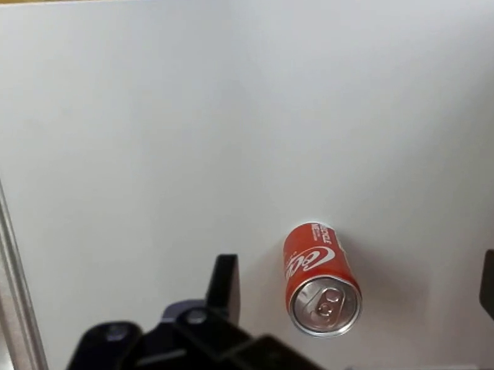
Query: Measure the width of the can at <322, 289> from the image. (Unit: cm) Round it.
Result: About 5cm across.
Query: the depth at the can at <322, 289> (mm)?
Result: Maybe 340mm.
